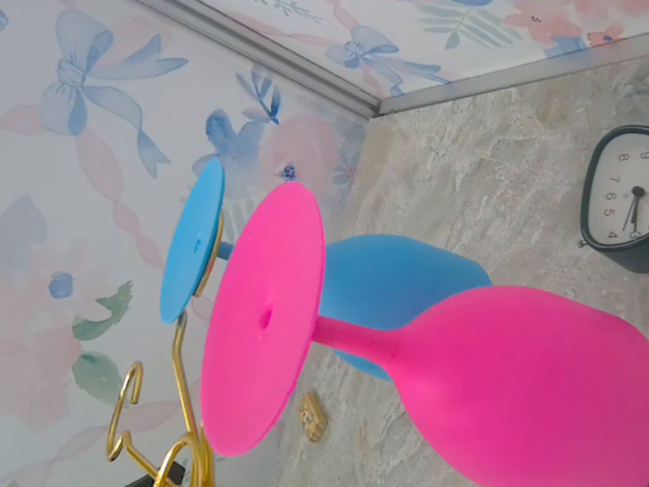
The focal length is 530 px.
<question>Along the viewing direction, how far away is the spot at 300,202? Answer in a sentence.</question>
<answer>In camera coordinates, the spot at 300,202 has a depth of 154 mm.</answer>
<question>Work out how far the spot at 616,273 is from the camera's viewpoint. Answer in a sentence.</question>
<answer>The z-distance from the camera to the spot at 616,273 is 384 mm.</answer>
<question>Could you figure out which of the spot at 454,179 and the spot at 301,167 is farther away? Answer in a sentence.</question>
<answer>Between the spot at 301,167 and the spot at 454,179, the one that lies farther from the camera is the spot at 301,167.</answer>
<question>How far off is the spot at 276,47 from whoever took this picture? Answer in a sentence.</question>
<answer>As far as I can tell, the spot at 276,47 is 766 mm from the camera.</answer>
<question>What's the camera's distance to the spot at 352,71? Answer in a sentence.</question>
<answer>The distance from the camera to the spot at 352,71 is 768 mm.</answer>
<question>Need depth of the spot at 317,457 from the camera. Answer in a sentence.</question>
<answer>The range from the camera to the spot at 317,457 is 693 mm.</answer>
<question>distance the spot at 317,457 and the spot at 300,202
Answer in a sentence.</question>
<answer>The straight-line distance between the spot at 317,457 and the spot at 300,202 is 602 mm.</answer>
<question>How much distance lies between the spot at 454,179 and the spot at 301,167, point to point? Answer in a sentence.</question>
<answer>The segment joining the spot at 454,179 and the spot at 301,167 has a length of 302 mm.</answer>
